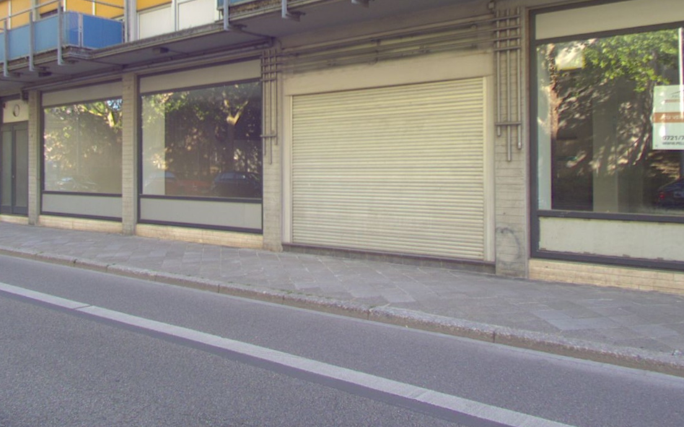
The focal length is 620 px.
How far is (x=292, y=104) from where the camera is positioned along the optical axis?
1028cm

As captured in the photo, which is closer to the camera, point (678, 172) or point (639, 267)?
point (639, 267)

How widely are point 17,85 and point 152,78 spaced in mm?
5085

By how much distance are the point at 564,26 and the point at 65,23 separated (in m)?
8.93

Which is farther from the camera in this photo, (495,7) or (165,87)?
(165,87)

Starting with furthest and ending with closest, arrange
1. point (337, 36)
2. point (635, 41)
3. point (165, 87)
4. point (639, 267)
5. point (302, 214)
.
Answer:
point (165, 87), point (302, 214), point (337, 36), point (635, 41), point (639, 267)

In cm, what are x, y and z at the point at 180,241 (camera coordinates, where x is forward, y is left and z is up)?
(1192, 317, -55)

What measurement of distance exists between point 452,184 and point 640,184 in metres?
7.71

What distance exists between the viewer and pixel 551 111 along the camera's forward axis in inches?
342

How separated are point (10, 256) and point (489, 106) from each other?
29.3ft

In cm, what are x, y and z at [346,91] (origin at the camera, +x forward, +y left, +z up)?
(969, -5, 186)

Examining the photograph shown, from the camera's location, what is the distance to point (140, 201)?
1256cm

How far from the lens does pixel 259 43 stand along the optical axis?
1038 cm

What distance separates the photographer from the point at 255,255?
33.7 ft

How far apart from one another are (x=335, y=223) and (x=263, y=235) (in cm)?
144

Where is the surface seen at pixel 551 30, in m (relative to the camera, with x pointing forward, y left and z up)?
(7.99, -2.57, 2.23)

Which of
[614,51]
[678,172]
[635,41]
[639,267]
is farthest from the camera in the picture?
[678,172]

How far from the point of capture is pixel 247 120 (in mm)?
21356

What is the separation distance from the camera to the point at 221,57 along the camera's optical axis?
36.0 ft

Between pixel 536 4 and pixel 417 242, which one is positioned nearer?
pixel 536 4

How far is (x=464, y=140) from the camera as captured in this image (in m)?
8.72

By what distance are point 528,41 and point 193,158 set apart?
13.2m

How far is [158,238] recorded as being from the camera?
483 inches
